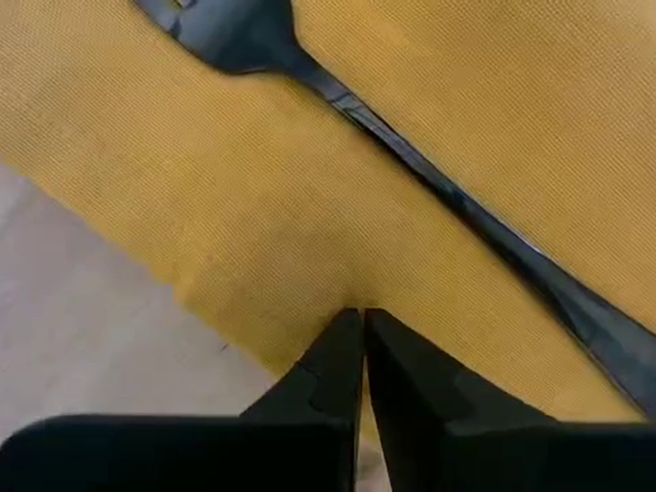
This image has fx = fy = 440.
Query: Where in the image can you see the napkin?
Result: (276,234)
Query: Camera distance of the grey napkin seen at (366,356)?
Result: no grey napkin in view
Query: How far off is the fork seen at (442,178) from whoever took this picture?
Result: approximately 10.7 centimetres
